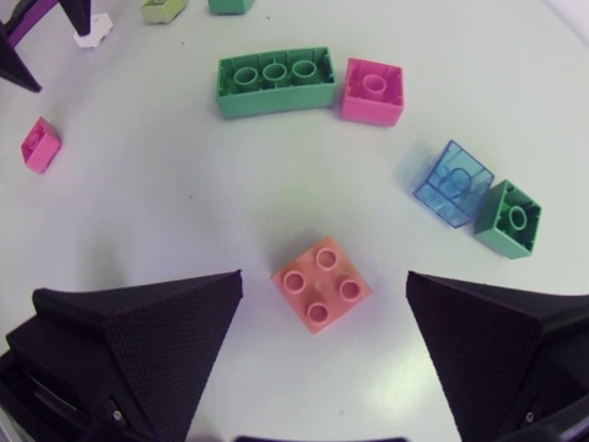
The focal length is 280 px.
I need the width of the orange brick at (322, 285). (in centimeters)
3.0 cm

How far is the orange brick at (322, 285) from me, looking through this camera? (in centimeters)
Close to 10.9 cm.

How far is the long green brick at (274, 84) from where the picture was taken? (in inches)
Looks like 5.4 in.

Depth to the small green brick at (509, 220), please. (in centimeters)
Roughly 12.4 cm from the viewpoint.

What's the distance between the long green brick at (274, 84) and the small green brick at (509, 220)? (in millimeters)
That's roughly 144 mm.

